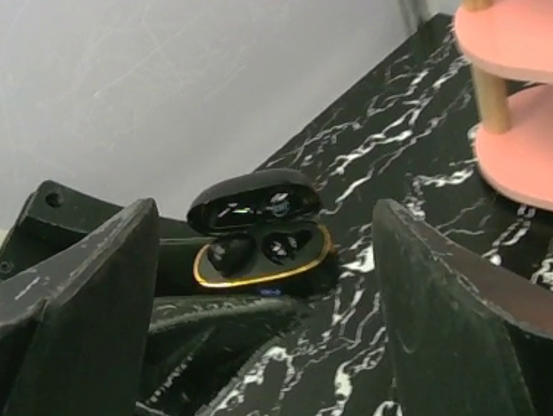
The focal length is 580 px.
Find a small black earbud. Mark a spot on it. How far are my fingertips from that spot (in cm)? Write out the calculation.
Where the fingertips would meet: at (260, 213), depth: about 14.9 cm
Small black earbud: at (230, 252), depth: about 21.5 cm
Forward = object depth - fingertip depth = 21.5 - 14.9 = 6.6 cm
Right of the fingertips: about -1.2 cm
Down from the fingertips: about 2.3 cm
Distance = sqrt(forward^2 + right^2 + down^2) = sqrt(6.6^2 + (-1.2)^2 + 2.3^2) = 7.1 cm
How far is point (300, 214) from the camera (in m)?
0.216
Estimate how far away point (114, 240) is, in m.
0.114
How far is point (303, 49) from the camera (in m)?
0.839
